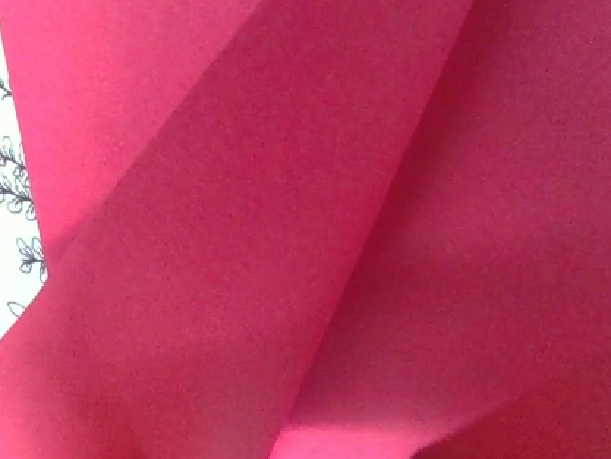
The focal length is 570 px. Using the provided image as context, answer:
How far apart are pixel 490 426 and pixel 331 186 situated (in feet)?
0.13

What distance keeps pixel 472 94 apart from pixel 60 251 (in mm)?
72

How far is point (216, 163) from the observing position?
0.236 feet

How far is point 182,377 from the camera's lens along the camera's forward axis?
82 millimetres

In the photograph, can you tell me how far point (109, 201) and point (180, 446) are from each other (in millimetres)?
39

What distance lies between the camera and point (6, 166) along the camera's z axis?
10.1 cm

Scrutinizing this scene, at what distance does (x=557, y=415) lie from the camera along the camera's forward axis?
74 mm

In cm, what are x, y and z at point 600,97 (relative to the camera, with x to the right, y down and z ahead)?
(3.1, -1.4, 6.3)

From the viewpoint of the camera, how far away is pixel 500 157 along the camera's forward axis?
6.7 cm

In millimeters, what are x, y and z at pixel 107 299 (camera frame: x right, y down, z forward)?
(-28, 10, 81)

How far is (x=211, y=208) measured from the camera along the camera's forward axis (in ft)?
0.24

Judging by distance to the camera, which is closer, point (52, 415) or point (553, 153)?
point (553, 153)

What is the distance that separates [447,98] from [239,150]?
25mm

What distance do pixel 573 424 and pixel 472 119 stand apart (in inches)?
1.65

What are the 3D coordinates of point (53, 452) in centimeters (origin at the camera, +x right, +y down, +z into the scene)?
(-4.2, 3.7, 9.1)

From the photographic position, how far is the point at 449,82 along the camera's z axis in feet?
0.22

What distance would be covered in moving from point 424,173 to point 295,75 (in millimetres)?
19

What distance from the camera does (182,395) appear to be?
0.08m

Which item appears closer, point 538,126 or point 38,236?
point 538,126

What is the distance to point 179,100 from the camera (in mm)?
79
